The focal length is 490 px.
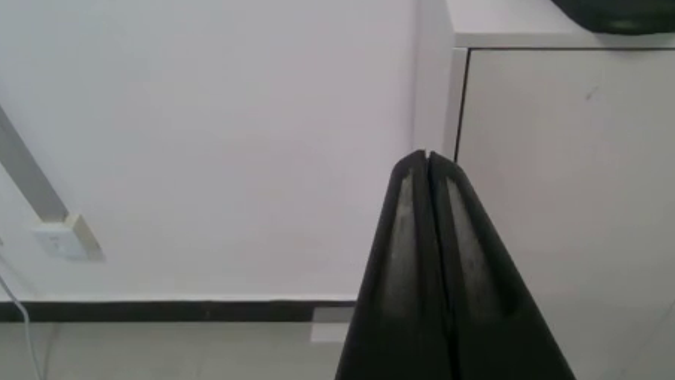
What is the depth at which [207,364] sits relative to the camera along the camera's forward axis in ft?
2.94

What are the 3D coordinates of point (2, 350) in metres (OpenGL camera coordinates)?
(-0.600, -0.290, -0.937)

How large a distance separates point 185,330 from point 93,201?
1.036 ft

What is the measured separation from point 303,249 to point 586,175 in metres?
0.54

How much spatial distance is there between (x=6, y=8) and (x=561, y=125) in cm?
58.3

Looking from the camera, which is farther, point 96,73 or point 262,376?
point 262,376

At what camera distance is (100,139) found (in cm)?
67.5

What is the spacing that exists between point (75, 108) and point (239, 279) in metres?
0.38

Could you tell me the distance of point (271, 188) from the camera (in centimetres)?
71.5

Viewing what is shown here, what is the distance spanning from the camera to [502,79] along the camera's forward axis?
277mm

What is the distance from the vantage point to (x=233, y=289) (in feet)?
2.92

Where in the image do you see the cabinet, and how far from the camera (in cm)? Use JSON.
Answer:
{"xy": [598, 170], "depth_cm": 32.4}

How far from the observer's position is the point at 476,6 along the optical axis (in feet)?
0.91

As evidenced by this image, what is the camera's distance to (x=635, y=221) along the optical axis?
1.177ft

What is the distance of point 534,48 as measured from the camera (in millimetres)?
264

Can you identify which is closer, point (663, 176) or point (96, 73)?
point (663, 176)

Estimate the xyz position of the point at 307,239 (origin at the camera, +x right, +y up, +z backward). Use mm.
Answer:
(-46, -78, -786)

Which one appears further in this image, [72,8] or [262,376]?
[262,376]
